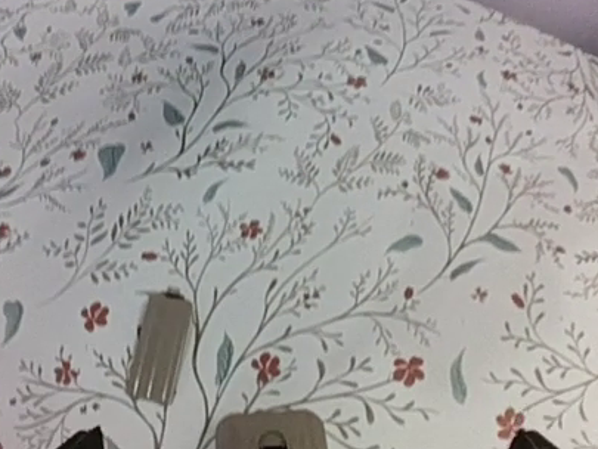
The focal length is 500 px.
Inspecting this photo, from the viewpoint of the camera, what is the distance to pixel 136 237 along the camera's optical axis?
289 mm

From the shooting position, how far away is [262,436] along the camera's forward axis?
20.5 cm

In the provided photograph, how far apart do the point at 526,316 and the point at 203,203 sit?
0.210m

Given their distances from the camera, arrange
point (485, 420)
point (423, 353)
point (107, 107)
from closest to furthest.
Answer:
point (485, 420) → point (423, 353) → point (107, 107)

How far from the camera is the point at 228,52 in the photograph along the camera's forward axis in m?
0.421

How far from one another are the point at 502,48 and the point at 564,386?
1.216ft

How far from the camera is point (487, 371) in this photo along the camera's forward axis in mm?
255

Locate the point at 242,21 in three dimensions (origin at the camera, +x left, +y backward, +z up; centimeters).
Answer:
(5.5, -45.9, 19.6)

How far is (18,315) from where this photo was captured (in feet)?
0.812

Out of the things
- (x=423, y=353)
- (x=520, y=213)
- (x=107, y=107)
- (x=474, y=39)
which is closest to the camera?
(x=423, y=353)

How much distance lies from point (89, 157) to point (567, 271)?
1.098ft

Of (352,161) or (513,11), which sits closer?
(352,161)

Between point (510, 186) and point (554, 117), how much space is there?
4.87 inches

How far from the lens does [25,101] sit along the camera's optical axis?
361mm

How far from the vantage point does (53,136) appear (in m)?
0.337

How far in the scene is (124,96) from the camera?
37.1 cm

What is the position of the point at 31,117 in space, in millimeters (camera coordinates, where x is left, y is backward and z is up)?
(208, -349, 82)

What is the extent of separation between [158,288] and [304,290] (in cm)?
8.1

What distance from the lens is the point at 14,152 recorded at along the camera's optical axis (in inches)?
12.72

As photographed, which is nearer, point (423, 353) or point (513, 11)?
point (423, 353)

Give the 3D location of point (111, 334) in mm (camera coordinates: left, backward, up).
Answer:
(98, -249, -58)

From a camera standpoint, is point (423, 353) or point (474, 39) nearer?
point (423, 353)

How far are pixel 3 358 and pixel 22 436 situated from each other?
0.046m
